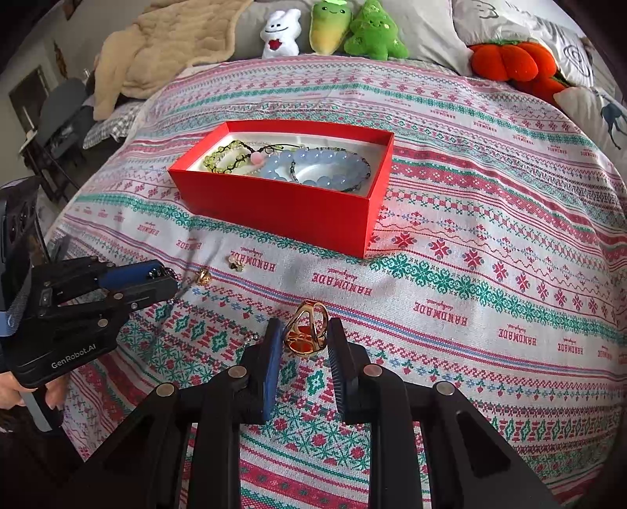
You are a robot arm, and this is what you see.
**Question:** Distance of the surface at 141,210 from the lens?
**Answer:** Close to 23.5 cm.

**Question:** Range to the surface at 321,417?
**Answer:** Approximately 11.3 cm.

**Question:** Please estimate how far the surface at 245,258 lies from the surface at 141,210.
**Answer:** The distance is about 17.0 cm.

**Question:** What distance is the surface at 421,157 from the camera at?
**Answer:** Around 22.1 cm.

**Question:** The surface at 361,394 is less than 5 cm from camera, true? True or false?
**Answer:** False

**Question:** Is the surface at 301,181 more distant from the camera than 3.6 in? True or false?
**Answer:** True

